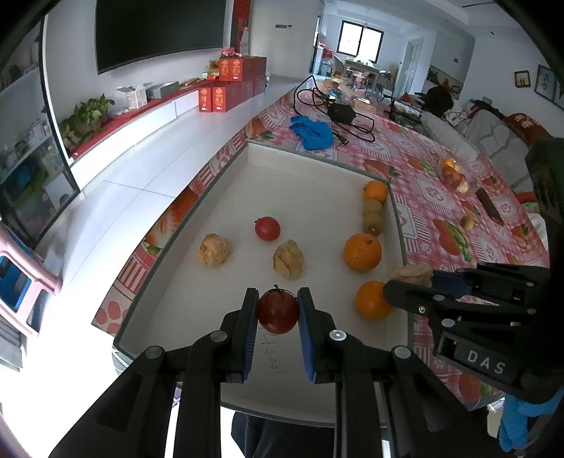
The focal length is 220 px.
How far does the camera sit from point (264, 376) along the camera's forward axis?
136mm

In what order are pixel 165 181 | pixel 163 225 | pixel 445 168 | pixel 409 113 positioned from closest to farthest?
pixel 163 225 < pixel 445 168 < pixel 409 113 < pixel 165 181

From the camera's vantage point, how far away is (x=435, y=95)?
5.638ft

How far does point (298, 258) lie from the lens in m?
0.18

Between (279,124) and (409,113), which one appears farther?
(409,113)

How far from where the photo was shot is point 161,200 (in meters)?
1.03

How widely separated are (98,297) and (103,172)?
933mm

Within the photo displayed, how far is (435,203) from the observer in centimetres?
31.9

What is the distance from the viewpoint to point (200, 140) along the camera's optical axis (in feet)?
4.85

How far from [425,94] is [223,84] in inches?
99.43

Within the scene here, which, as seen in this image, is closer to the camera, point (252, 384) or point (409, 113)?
point (252, 384)

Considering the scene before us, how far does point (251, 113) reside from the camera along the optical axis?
6.398ft

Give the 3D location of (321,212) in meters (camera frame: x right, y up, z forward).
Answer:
(0.053, 0.032, 0.250)

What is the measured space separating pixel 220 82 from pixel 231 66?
249mm

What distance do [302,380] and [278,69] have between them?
5064 millimetres

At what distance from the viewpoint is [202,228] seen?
0.21 m

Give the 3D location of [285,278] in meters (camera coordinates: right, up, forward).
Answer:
(0.008, -0.034, 0.190)

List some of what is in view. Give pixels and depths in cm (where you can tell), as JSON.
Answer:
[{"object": "dark TV", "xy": [159, 31]}, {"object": "small red round fruit", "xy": [268, 229], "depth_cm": 20.1}, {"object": "dark red round fruit", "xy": [277, 312], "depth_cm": 10.4}, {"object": "blue cloth", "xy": [312, 131], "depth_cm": 39.7}, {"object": "shallow white tray", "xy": [303, 169], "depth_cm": 29.1}, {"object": "small orange", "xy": [376, 191], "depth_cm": 25.5}]
